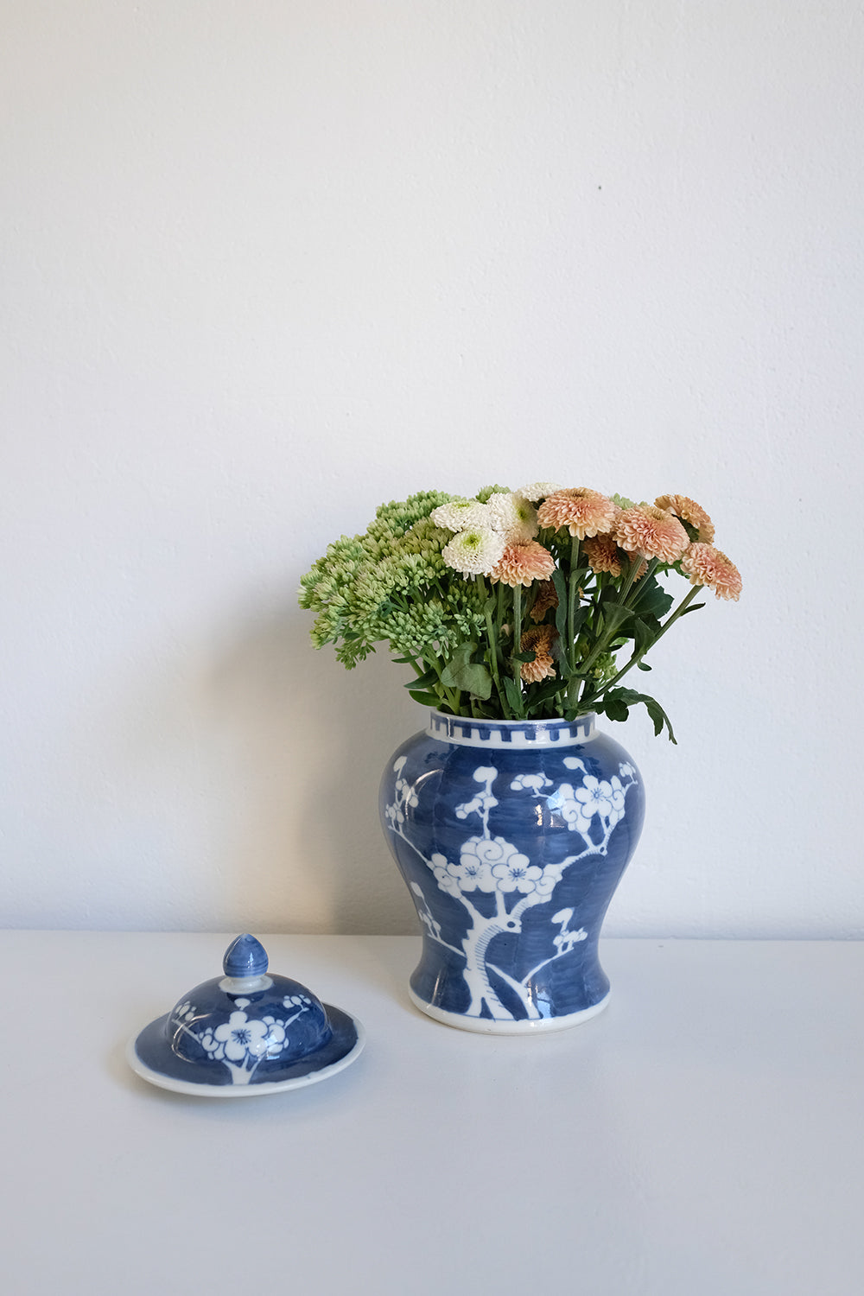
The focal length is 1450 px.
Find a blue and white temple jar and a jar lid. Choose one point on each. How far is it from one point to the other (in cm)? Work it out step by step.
Blue and white temple jar: at (511, 865), depth: about 100.4 cm
Jar lid: at (246, 1034), depth: about 95.0 cm
Difference across the image: about 20.4 cm
Depth difference = 100.4 - 95.0 = 5.4 cm
Distance = sqrt(difference across the image^2 + depth difference^2) = sqrt(20.4^2 + 5.4^2) = 21.1 cm
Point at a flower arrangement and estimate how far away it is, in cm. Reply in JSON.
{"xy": [517, 595], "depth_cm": 100.2}
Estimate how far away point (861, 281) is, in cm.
121.2
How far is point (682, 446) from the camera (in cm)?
122.8
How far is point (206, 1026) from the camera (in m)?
0.96
